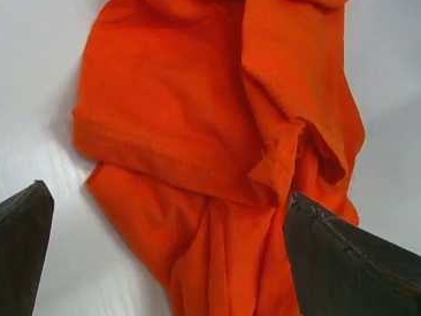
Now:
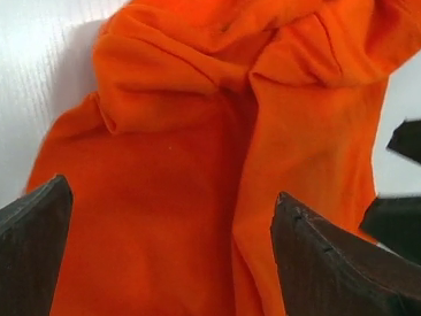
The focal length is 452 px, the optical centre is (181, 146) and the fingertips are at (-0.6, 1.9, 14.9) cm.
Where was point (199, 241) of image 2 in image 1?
[219, 87]
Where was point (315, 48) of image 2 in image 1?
out of view
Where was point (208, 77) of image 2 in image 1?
out of view
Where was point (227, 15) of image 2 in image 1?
out of view
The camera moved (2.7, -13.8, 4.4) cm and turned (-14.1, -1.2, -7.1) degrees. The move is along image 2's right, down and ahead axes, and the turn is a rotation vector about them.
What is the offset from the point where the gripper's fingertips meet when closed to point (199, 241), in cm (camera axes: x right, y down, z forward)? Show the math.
In image 1: (219, 87)
Lens distortion: small
Corrected for the turn = (219, 87) rotated by (14.1, 1.2, 7.1) degrees = (246, -26)
Parallax in y = -26 - 241 = -267 px
Pixels from centre = -26 - 146 = -172 px
Depth = (focal length · move down - pixels from centre · move ahead) / parallax = (452 · (-13.8) - (-172) · 4.4) / (-267) = (-6237.6 - (-756.8)) / (-267) = -5480.8 / (-267) = 20.5 cm
Right of the camera = (x - centre x) · depth / focal length = (199 - 181) · 20.5 / 452 = 0.8 cm
Down from the camera = (y - centre y) · depth / focal length = (241 - 146) · 20.5 / 452 = 4.3 cm
Offset = (right, down, depth) - fingertips = (0.8, 4.3, 20.5) - (-0.6, 1.9, 14.9) = (1.4, 2.4, 5.6) cm
If I closed now, would that point be between the fingertips? no
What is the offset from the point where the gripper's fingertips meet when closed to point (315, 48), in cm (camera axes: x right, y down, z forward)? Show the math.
In image 1: out of view, so can't triangulate
Estimated depth ≈ 22.7 cm
Right of the camera = (x - centre x) · depth / focal length = (315 - 181) · 22.7 / 452 = 6.7 cm
Down from the camera = (y - centre y) · depth / focal length = (48 - 146) · 22.7 / 452 = -4.9 cm
Offset = (right, down, depth) - fingertips = (6.7, -4.9, 22.7) - (-0.6, 1.9, 14.9) = (7.3, -6.8, 7.8) cm
If I closed now, would that point be between the fingertips? no
